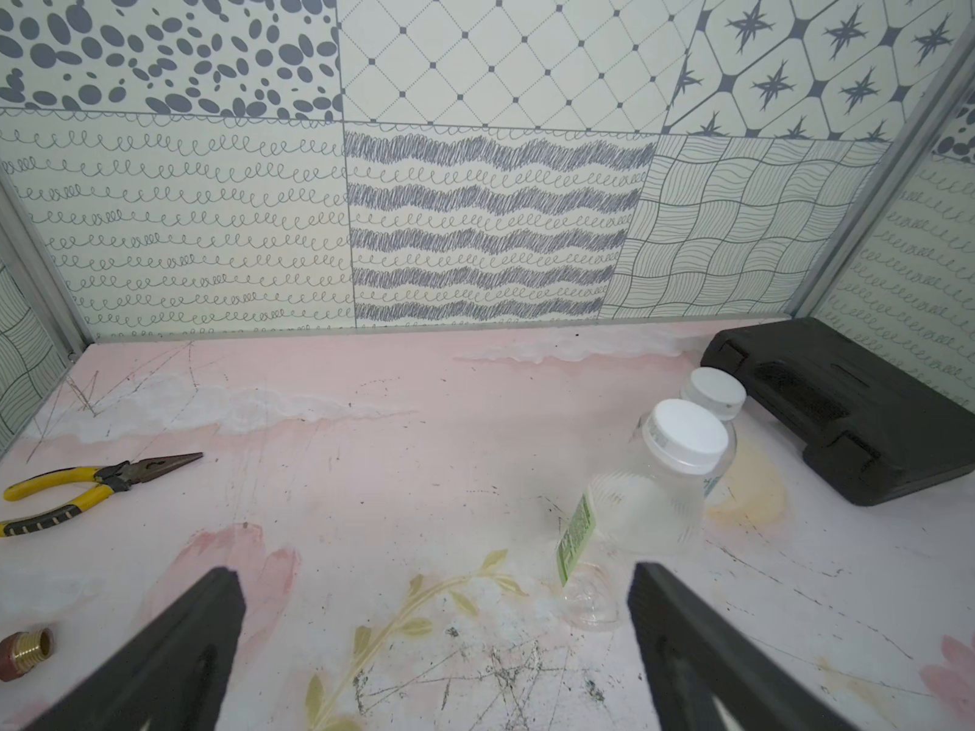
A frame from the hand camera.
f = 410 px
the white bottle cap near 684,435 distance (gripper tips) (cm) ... 19
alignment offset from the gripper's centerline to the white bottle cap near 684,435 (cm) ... right by 14 and down by 5
